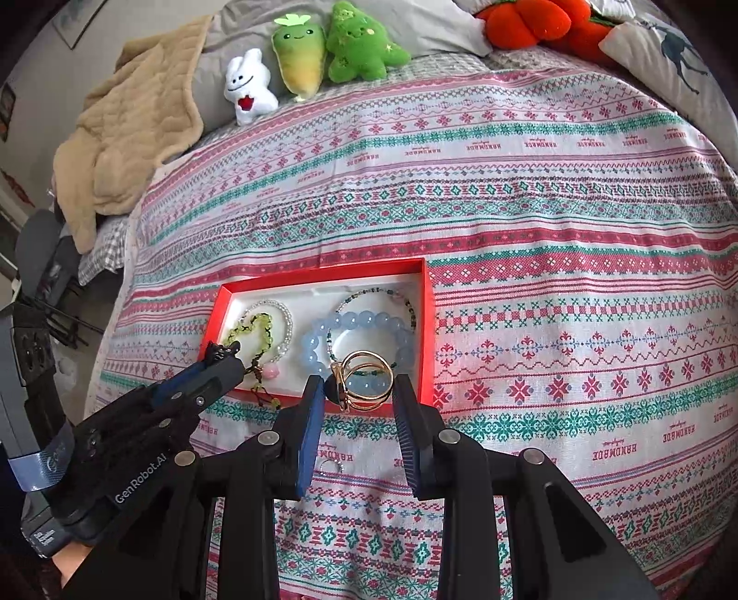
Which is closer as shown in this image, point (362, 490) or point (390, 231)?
point (362, 490)

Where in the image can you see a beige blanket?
[125, 139]

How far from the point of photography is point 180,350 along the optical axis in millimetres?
276

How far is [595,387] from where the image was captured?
0.462ft

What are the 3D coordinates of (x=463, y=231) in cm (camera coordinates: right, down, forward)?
(8.8, -6.9, 22.7)

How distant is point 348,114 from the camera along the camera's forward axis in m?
0.328

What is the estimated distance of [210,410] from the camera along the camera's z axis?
236 mm

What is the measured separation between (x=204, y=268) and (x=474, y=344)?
33.0 cm

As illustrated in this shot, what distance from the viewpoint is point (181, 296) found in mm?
321

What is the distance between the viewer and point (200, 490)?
0.056m

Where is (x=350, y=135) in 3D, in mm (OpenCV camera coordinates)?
(-14, -231, 320)

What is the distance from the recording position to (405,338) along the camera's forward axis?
0.551ft

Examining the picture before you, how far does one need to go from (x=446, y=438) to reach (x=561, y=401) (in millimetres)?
132

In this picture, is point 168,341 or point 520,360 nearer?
point 520,360

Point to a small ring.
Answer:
(332,466)

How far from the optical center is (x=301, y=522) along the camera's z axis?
167 millimetres

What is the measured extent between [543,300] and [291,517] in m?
0.256

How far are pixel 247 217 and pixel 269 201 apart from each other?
3.5 cm

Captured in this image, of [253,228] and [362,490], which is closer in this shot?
[362,490]
